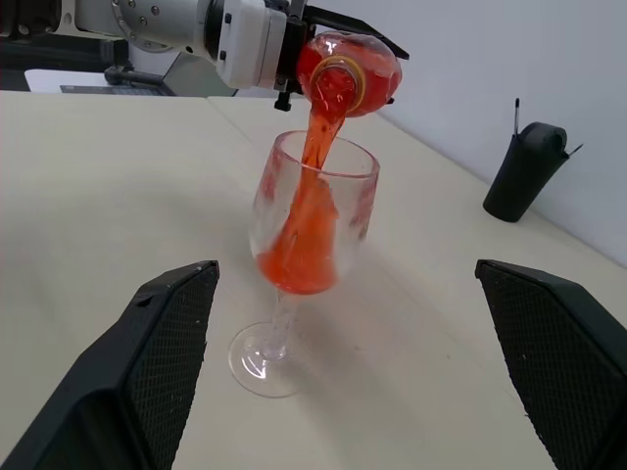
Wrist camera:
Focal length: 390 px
### Work out how far the spot at (158,303) is from the camera's viewpoint. I need it in cm.
7.2 centimeters.

### Work out how far the spot at (292,349) is from the camera's viewpoint. I need it in cm.
31.3 centimeters.

### Work out how far the spot at (201,266) is from the camera's viewpoint. I need it in cm.
9.5 centimeters.

